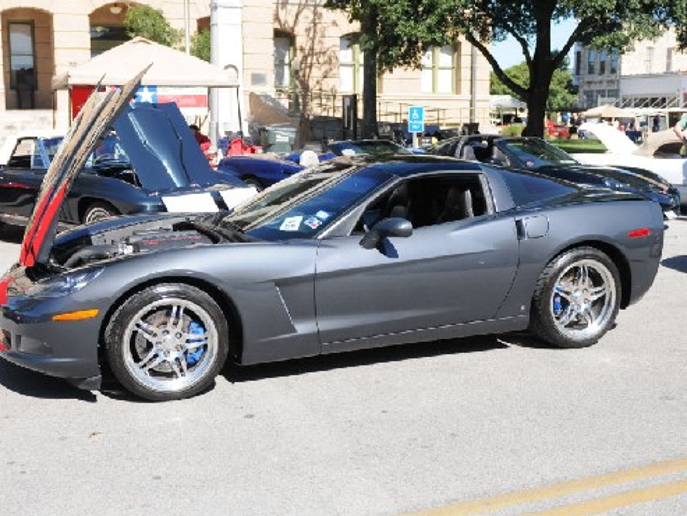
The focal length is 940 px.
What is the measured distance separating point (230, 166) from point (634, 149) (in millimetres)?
6296

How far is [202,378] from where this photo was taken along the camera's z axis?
5.29 metres

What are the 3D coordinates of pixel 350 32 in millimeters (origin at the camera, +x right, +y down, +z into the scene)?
(269, -8668, 36063)

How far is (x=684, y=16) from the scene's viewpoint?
19274 mm

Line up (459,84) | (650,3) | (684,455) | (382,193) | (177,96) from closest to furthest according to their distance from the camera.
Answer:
(684,455), (382,193), (650,3), (177,96), (459,84)

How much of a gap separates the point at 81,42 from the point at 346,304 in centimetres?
2811

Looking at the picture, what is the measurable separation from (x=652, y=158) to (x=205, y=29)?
20.9 metres

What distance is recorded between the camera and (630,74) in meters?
77.5

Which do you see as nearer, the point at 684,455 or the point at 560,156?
the point at 684,455

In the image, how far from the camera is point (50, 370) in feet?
16.6

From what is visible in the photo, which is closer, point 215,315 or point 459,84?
point 215,315

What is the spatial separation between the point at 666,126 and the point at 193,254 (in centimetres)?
1985

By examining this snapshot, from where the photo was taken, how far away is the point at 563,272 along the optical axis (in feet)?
20.2

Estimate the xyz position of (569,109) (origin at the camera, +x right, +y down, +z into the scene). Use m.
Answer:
(17.15, -11.27, 71.04)

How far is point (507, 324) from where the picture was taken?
19.9 ft

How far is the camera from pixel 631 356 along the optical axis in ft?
20.4

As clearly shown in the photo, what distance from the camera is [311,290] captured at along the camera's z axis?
541 cm

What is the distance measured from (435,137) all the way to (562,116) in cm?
4288

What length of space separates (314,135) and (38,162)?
69.8 ft

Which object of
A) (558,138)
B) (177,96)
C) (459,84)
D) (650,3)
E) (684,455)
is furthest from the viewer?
(558,138)

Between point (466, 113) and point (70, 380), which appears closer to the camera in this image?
point (70, 380)

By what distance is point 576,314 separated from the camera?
6313 mm

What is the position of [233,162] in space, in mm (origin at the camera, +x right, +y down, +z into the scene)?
(-1667, -1445, 14176)
